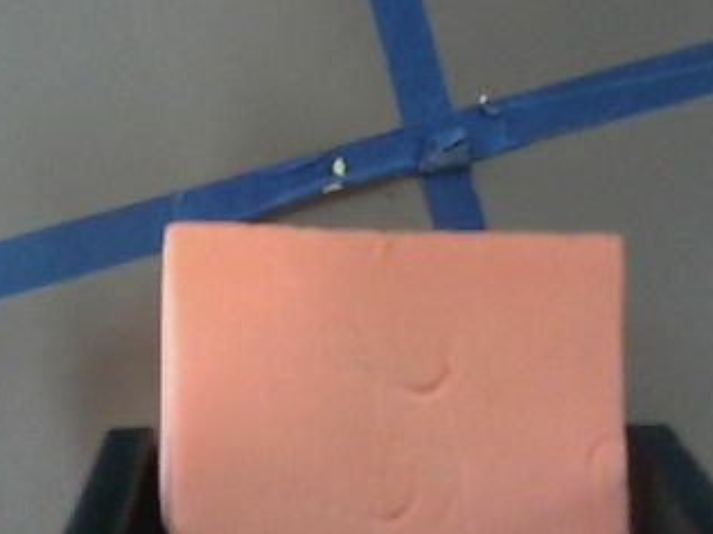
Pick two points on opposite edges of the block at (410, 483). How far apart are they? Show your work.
True span ≈ 5.9 cm
Endpoints: (164, 492), (624, 477)
Apparent span = √((624 - 164)² + (492 - 477)²) = 460 px
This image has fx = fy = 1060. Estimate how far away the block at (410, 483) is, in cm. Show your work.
Depth = focal length · true span / apparent span = 1060 · 5.9 / 460 = 13.6 cm
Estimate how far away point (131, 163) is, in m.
0.195
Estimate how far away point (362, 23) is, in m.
0.203
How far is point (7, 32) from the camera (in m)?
0.195
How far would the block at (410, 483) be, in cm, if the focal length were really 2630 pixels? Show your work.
Depth = focal length · true span / apparent span = 2630 · 5.9 / 460 = 33.7 cm
